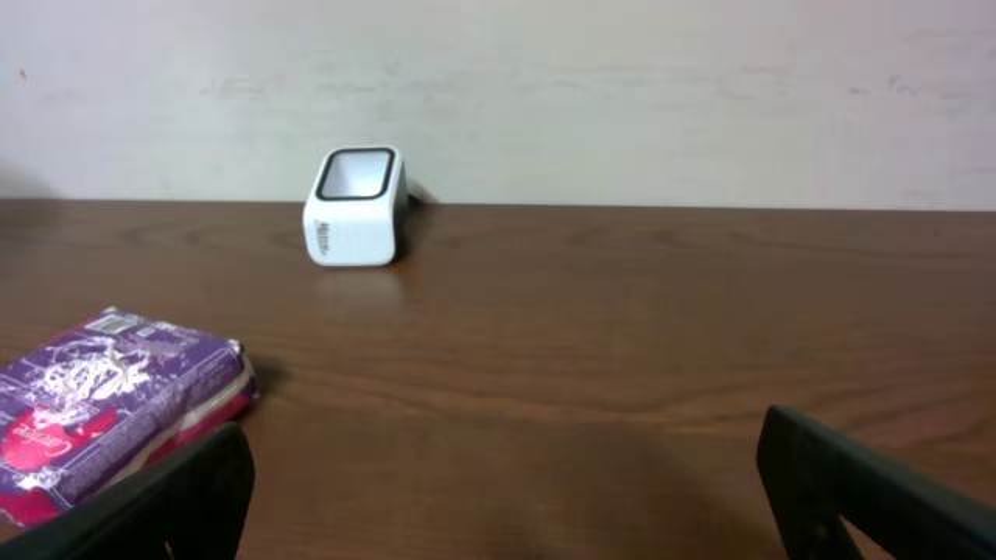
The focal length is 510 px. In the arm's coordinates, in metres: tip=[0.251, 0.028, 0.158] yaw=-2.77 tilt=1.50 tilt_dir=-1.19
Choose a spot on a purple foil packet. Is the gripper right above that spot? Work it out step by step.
Purple foil packet: pixel (108, 406)
Where the gripper would land: below the picture
Gap right in the picture: about -0.213 m
Gap up in the picture: about 0.132 m
Picture right, in the arm's axes = (cos(yaw), sin(yaw)) = (cos(-2.77), sin(-2.77)) = (-0.932, -0.363)
Picture up, in the arm's axes = (-sin(yaw), cos(yaw)) = (0.363, -0.932)
Move = gap right * picture right + gap up * picture up = -0.213 * (-0.932, -0.363) + 0.132 * (0.363, -0.932) = (0.246, -0.046) m
Goal = tip + move = (0.251, 0.028) + (0.246, -0.046) = (0.497, -0.018) m
Distance to move = sqrt(0.246^2 + (-0.046)^2) = 0.250 m
Lined up (within 0.02 m)? 0.250 >= 0.02, so no
